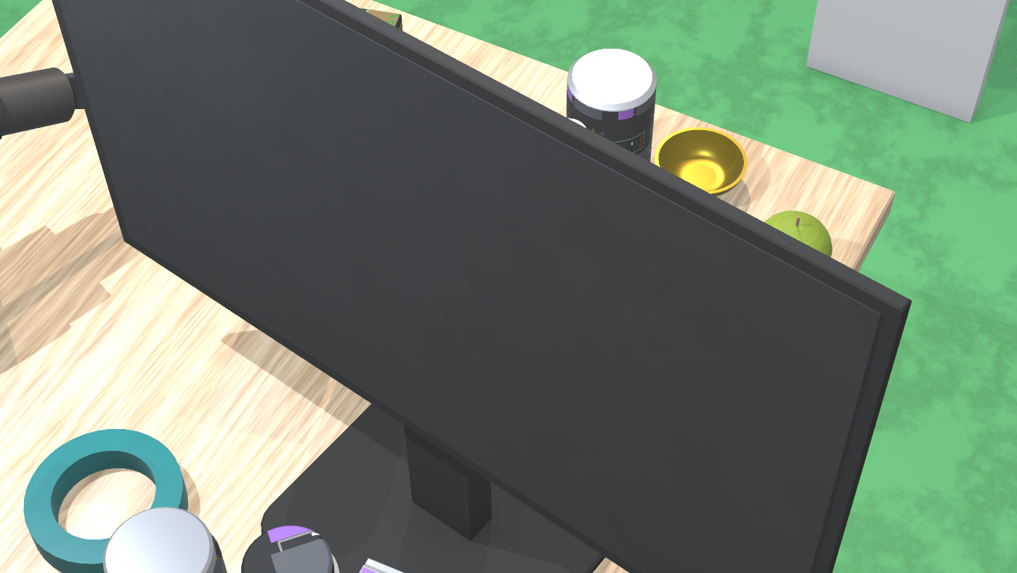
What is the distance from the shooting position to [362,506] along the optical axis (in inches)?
46.28

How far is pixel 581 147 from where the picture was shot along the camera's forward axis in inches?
29.58

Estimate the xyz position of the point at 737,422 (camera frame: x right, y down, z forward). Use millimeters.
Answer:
(117, 69, 816)

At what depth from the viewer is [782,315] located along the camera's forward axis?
73.4cm

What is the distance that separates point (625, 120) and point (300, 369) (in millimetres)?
331

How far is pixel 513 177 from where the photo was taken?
0.802 meters

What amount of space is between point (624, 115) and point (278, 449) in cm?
38.6

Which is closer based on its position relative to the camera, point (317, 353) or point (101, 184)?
point (317, 353)

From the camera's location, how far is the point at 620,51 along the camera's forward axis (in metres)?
1.336

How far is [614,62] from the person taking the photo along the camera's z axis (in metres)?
1.328

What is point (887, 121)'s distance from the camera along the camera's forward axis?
269.2 cm

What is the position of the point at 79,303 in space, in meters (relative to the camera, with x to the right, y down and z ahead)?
(-0.352, 0.014, 1.313)

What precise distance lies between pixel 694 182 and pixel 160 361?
0.477m

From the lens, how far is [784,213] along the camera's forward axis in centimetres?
129.4

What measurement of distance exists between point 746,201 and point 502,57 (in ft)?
0.919

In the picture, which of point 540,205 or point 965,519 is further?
point 965,519
